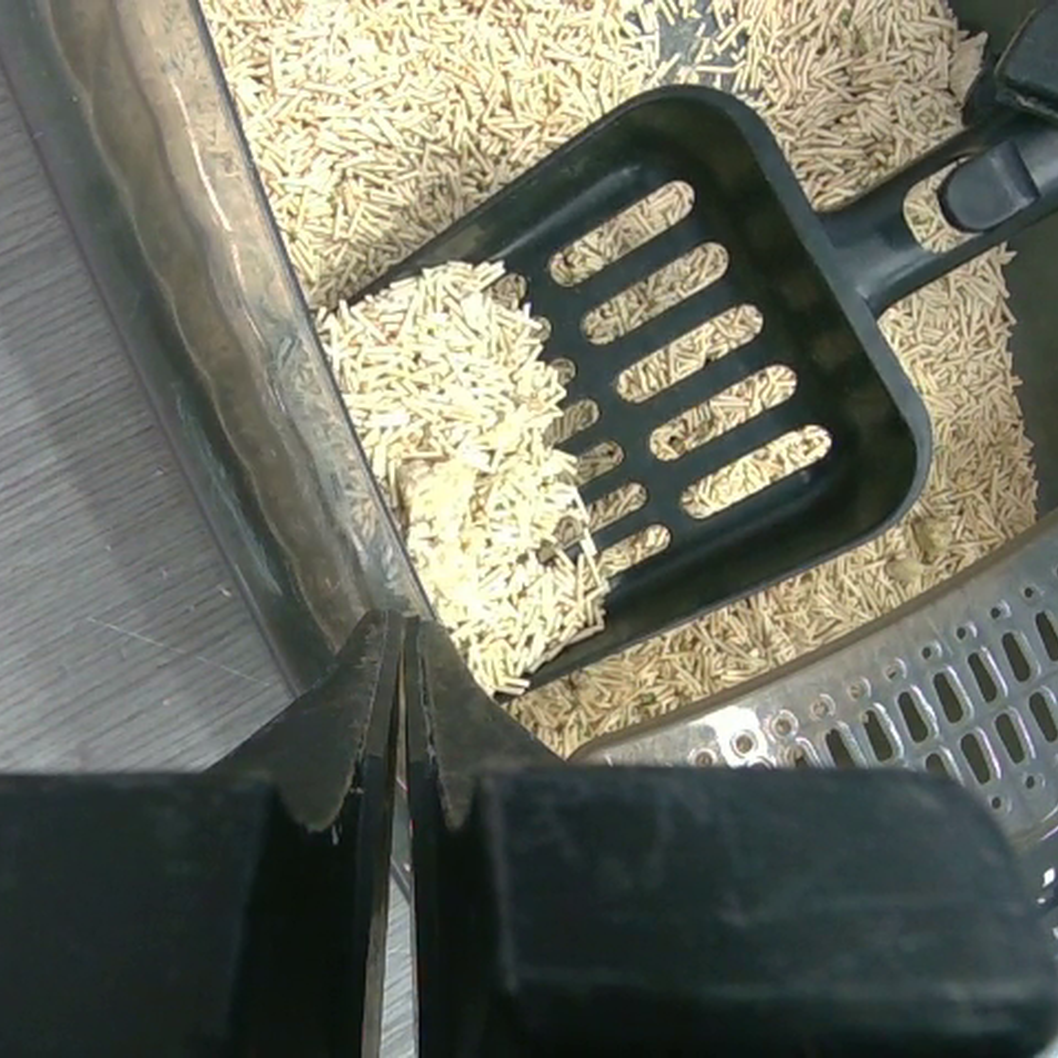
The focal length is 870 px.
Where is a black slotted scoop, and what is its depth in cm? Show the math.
Location: (810, 274)
Opposite edges: (715, 92), (901, 514)
Size in pixels = √((901 - 715)² + (514 - 92)²) = 461 px
True size ≈ 9.2 cm
Distance from the camera = focal length × true size / size in pixels = 870 × 9.2 / 461 = 17.4 cm
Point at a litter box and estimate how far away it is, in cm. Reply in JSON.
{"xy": [979, 684], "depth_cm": 19.6}
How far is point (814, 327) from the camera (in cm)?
17.7
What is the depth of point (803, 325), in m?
0.181
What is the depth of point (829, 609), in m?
0.258
